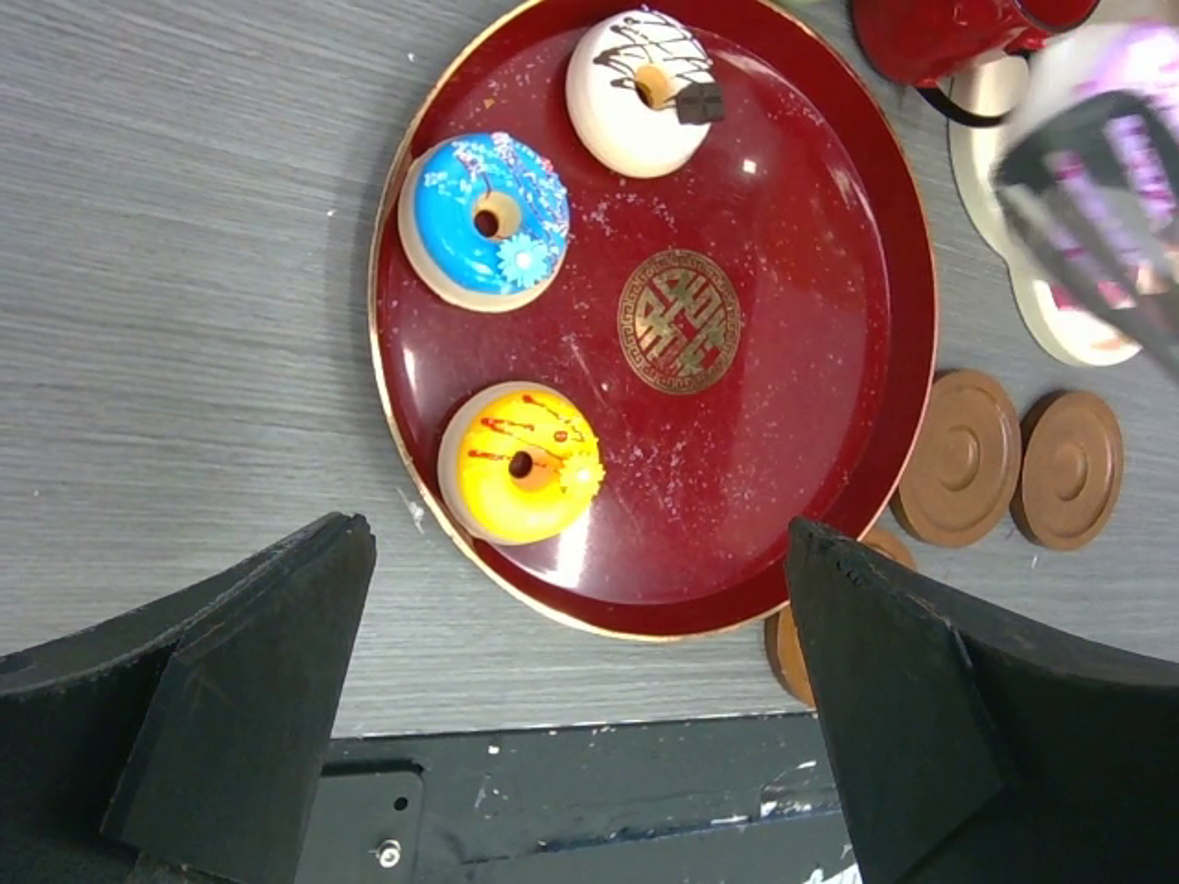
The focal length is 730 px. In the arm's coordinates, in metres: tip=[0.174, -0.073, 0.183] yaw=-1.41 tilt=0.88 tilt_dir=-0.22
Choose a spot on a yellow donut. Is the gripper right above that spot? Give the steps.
Yellow donut: pixel (522, 470)
Where the gripper would land: (422, 464)
Offset right in the image ~ 0.045 m
Offset up in the image ~ -0.005 m
Image right, in the arm's axes = (cos(yaw), sin(yaw)) = (cos(-1.41), sin(-1.41)) = (0.160, -0.987)
Image up, in the arm's axes = (-sin(yaw), cos(yaw)) = (0.987, 0.160)
Move = offset right * image right + offset up * image up = 0.045 * (0.160, -0.987) + (-0.005) * (0.987, 0.160) = (0.002, -0.045) m
Goal = tip + move = (0.174, -0.073) + (0.002, -0.045) = (0.176, -0.118) m
Length of the move = sqrt(0.002**2 + (-0.045)**2) = 0.045 m
Lined up (within 0.02 m)? 0.045 >= 0.02, so no
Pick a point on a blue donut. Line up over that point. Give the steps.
Blue donut: pixel (472, 170)
Where the gripper would land: (422, 464)
Offset right in the image ~ 0.017 m
Offset up in the image ~ 0.112 m
Image right, in the arm's axes = (cos(yaw), sin(yaw)) = (cos(-1.41), sin(-1.41)) = (0.160, -0.987)
Image up, in the arm's axes = (-sin(yaw), cos(yaw)) = (0.987, 0.160)
Move = offset right * image right + offset up * image up = 0.017 * (0.160, -0.987) + 0.112 * (0.987, 0.160) = (0.113, 0.001) m
Goal = tip + move = (0.174, -0.073) + (0.113, 0.001) = (0.287, -0.072) m
Length of the move = sqrt(0.113**2 + 0.001**2) = 0.113 m
Already lined up (within 0.02 m)? 0.113 >= 0.02, so no
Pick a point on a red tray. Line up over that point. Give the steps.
Red tray: pixel (796, 197)
Where the gripper would land: (422, 464)
Offset right in the image ~ 0.198 m
Offset up in the image ~ 0.129 m
Image right, in the arm's axes = (cos(yaw), sin(yaw)) = (cos(-1.41), sin(-1.41)) = (0.160, -0.987)
Image up, in the arm's axes = (-sin(yaw), cos(yaw)) = (0.987, 0.160)
Move = offset right * image right + offset up * image up = 0.198 * (0.160, -0.987) + 0.129 * (0.987, 0.160) = (0.159, -0.175) m
Goal = tip + move = (0.174, -0.073) + (0.159, -0.175) = (0.333, -0.248) m
Length of the move = sqrt(0.159**2 + (-0.175)**2) = 0.236 m
Already lined up (within 0.02 m)? 0.236 >= 0.02, so no
